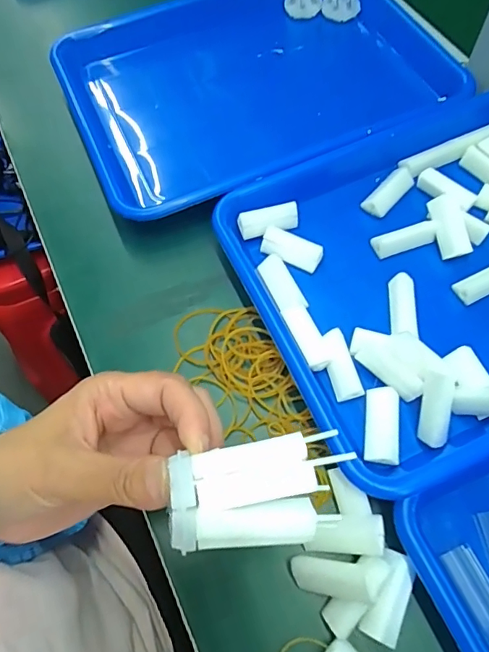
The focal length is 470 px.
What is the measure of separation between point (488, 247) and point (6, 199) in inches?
26.58

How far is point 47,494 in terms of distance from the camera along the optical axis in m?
0.199

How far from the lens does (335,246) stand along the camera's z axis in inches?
14.58

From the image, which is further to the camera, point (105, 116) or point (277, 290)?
point (105, 116)

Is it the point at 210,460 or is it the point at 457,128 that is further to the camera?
the point at 457,128

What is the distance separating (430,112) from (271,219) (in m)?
0.170

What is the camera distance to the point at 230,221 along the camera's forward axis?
36.4 centimetres

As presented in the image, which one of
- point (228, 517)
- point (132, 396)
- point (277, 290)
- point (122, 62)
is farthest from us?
point (122, 62)

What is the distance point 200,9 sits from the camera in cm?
47.6

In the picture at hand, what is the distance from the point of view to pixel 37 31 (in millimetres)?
591

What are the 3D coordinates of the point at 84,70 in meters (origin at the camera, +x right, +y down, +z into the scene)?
(-0.161, -0.257, 0.477)

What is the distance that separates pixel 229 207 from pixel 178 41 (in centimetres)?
23.8

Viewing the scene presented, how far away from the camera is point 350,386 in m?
0.308

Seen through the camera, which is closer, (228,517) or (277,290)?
(228,517)

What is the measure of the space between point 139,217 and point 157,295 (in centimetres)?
6.1

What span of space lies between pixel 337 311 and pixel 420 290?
0.065 m

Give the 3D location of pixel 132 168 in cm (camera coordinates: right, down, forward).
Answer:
(-9.7, -13.7, 41.1)

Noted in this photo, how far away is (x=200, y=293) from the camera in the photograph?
1.182 ft

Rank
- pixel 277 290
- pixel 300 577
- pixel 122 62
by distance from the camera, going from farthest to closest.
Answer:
pixel 122 62 > pixel 277 290 > pixel 300 577

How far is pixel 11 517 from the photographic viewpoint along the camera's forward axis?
21.0 cm

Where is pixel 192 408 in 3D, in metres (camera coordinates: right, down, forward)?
(-0.022, 0.035, 0.201)

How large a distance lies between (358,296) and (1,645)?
289 millimetres

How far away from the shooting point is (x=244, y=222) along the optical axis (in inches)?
14.29
